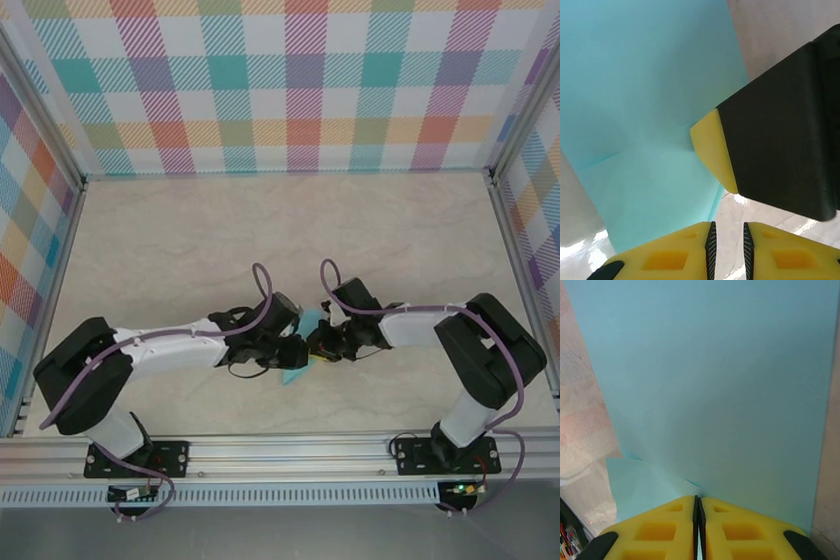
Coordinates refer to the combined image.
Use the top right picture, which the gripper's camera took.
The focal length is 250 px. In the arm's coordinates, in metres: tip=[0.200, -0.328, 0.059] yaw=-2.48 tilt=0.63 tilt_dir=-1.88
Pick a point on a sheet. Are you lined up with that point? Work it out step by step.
Sheet: pixel (644, 85)
Spot straight below the gripper: (687, 200)
Offset right in the picture ≈ -0.020 m
Offset up in the picture ≈ 0.059 m
Picture right, in the arm's axes = (cos(yaw), sin(yaw)) = (cos(-2.48), sin(-2.48)) = (-0.789, -0.614)
Picture up, in the arm's axes = (-sin(yaw), cos(yaw)) = (0.614, -0.789)
Move = offset right · picture right + offset up · picture up = -0.020 · (-0.789, -0.614) + 0.059 · (0.614, -0.789) = (0.052, -0.034) m
Goal = tip + move = (0.200, -0.328) + (0.052, -0.034) = (0.252, -0.362) m
Distance to move = √(0.052² + (-0.034)²) = 0.062 m
Lined up (within 0.02 m)? 0.062 ≥ 0.02, so no
